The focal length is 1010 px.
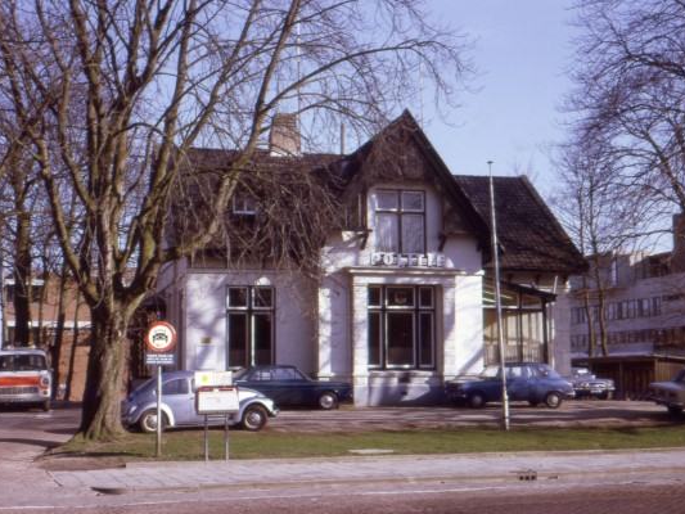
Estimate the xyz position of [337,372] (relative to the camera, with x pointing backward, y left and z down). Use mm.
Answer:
(-37375, 190, 4248)

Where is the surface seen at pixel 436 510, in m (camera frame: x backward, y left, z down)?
(-13.48, -1.25, 3.38)

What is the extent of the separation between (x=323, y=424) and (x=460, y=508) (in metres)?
14.3

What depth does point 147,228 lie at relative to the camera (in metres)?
22.6

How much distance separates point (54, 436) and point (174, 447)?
540 cm

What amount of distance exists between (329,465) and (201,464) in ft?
7.91

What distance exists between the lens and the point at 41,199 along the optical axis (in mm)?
25785

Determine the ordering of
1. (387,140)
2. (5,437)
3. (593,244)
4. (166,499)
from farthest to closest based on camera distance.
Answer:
(593,244)
(5,437)
(387,140)
(166,499)

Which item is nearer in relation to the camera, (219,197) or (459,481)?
(459,481)

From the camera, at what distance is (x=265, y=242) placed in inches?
885

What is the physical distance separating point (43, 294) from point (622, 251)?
2861 centimetres

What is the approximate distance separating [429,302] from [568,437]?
45.4 feet

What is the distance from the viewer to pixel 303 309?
116 ft

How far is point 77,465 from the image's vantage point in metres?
19.3

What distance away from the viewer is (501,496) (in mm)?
15287

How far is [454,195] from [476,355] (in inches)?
239

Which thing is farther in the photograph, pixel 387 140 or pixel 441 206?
pixel 441 206

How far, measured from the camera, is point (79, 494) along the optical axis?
613 inches

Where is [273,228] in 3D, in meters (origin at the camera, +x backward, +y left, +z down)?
(-20.71, 1.42, -0.59)

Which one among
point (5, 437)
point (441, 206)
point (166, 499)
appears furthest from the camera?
point (441, 206)

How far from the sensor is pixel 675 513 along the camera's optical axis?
43.1ft

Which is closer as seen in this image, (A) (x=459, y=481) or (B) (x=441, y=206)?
(A) (x=459, y=481)

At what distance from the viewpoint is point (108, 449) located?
2128cm
